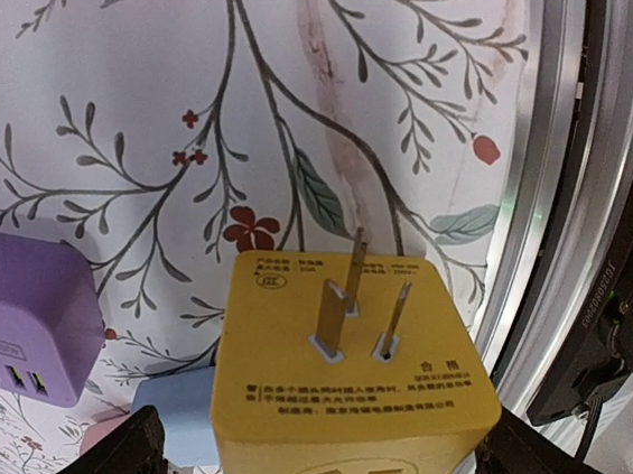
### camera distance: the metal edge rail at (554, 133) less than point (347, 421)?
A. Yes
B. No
B

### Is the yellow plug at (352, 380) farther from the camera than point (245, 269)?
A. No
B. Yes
A

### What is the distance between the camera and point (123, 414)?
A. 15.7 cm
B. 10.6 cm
A

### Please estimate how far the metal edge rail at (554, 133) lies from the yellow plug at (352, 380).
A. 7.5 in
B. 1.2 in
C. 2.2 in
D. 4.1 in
D

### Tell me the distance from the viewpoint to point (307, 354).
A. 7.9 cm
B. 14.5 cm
A

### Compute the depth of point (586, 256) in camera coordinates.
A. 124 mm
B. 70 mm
A

